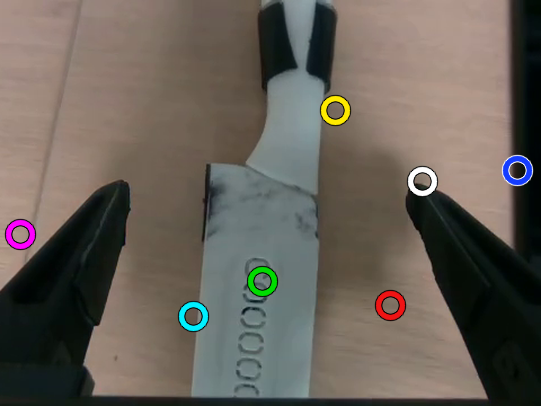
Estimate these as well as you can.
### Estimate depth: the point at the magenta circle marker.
~14.3cm

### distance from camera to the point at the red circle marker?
~14.8cm

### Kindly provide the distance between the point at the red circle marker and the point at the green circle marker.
~5.4cm

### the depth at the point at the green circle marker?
~13.1cm

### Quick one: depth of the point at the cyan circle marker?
~14.2cm

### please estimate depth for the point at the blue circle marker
~16.2cm

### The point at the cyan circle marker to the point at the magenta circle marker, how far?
~7.9cm

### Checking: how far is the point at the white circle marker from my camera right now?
~15.8cm

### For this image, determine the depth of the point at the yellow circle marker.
~16.1cm

